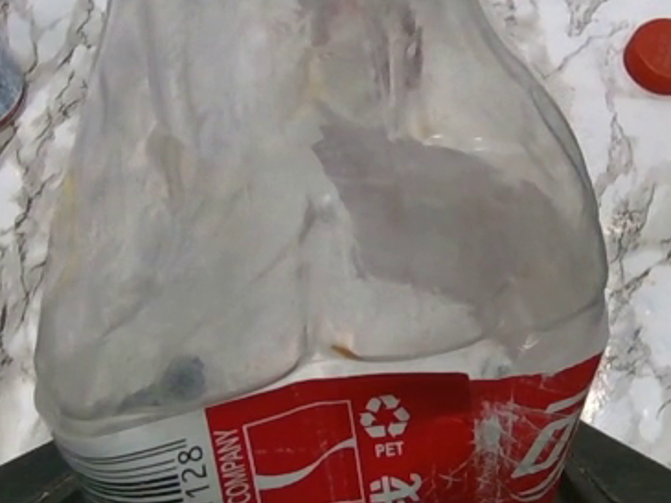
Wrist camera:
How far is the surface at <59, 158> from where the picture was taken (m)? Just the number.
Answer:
0.343
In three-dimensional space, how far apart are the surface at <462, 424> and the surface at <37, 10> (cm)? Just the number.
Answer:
37.2
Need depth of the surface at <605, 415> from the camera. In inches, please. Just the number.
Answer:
11.4
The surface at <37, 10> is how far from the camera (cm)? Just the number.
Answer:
37.8
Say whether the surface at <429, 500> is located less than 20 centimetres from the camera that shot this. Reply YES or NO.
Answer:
YES
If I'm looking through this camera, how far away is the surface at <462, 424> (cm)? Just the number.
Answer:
7.5
